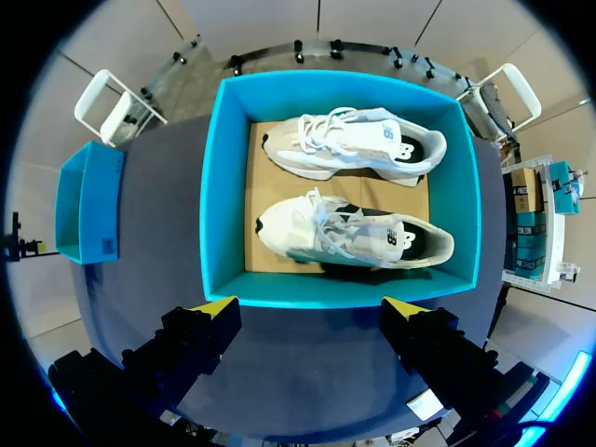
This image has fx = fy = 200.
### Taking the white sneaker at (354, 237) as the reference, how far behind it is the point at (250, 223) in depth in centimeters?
~9cm

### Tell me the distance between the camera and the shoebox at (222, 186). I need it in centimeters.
~24cm

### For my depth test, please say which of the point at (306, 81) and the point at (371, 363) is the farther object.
The point at (371, 363)

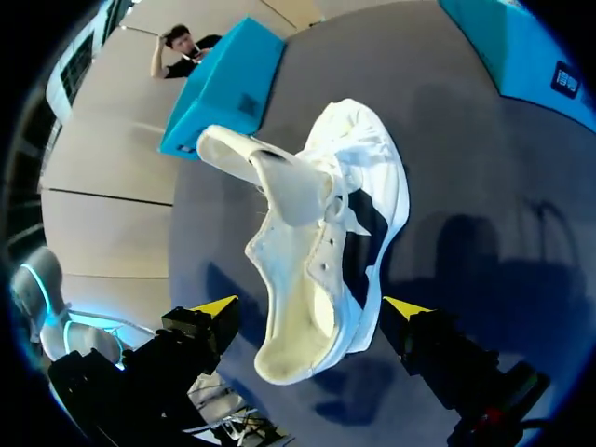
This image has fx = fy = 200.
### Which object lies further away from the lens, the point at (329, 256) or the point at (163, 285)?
The point at (163, 285)

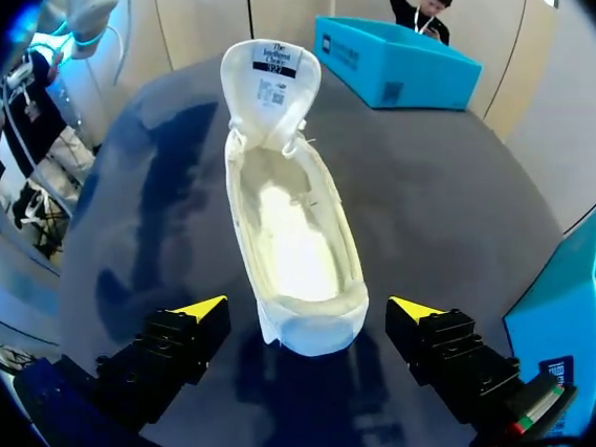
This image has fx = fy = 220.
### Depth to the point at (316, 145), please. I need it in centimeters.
~31cm

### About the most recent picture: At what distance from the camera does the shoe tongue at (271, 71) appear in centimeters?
~14cm

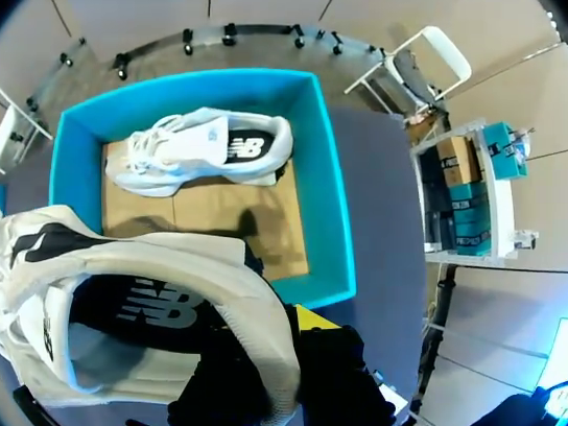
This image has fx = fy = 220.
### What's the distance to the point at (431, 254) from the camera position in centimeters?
~119cm

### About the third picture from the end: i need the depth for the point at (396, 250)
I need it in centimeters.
~19cm

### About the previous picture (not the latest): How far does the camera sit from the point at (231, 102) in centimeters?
~15cm

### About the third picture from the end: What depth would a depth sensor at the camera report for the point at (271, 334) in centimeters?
~16cm

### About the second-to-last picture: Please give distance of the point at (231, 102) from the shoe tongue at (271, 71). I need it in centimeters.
~4cm

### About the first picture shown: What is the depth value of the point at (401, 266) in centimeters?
~25cm

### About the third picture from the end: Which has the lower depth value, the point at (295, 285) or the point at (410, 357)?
The point at (410, 357)

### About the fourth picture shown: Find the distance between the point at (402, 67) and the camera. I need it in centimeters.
~97cm

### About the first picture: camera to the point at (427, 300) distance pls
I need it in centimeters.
~34cm

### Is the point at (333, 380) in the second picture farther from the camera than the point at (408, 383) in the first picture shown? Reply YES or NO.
NO

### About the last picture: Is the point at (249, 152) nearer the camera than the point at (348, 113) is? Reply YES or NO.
YES

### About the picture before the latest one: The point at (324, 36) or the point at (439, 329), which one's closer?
The point at (439, 329)

